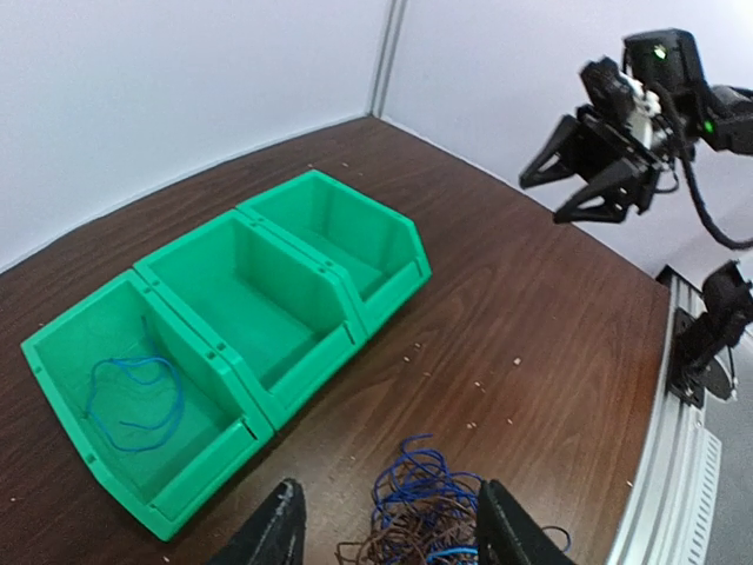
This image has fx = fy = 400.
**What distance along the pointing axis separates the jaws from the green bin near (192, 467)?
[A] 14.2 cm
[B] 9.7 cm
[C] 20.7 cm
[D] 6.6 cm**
[B]

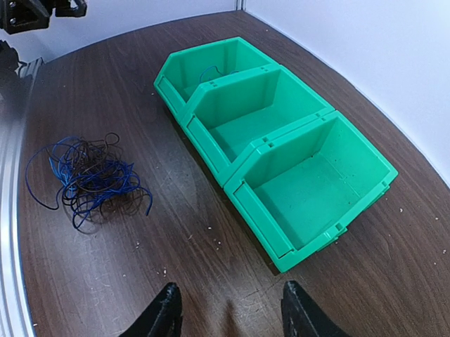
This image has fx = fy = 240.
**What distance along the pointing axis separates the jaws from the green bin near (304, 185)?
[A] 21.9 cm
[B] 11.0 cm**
[A]

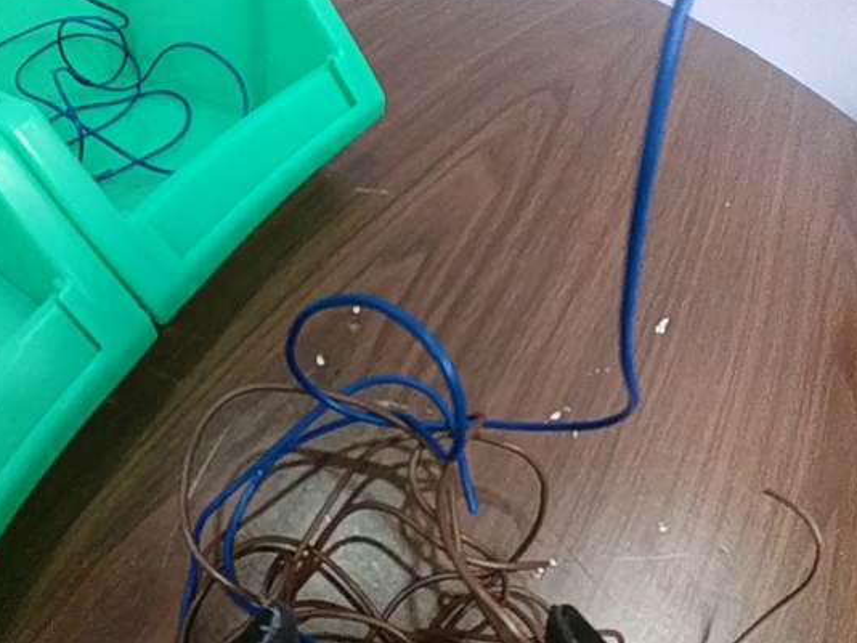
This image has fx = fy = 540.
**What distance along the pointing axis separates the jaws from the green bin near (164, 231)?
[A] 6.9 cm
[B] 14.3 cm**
[A]

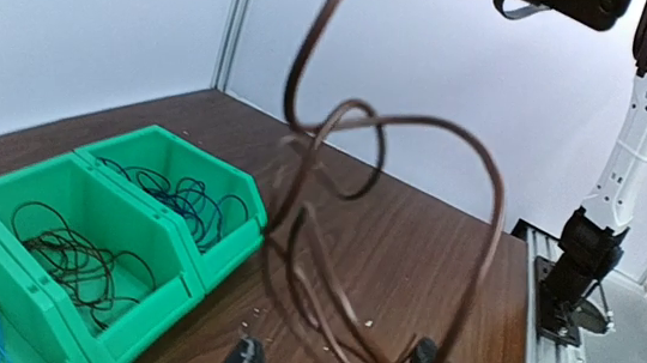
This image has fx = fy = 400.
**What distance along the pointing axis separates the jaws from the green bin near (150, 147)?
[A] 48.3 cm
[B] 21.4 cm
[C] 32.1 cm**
[C]

